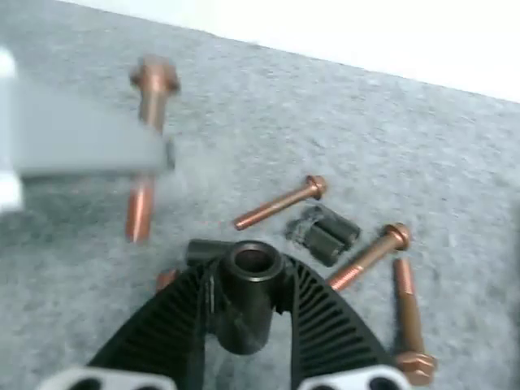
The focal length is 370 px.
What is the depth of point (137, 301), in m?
0.210
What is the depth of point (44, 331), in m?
0.195
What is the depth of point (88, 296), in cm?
21.1
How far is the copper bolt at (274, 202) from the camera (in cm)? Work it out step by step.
Real span ≈ 7.1 cm
Opposite edges: (235, 218), (326, 182)
Span in the image = √((326 − 235)² + (218 − 182)²) = 98 px
Depth = focal length × real span ÷ span in the image = 370 × 7.1 ÷ 98 = 26.8 cm
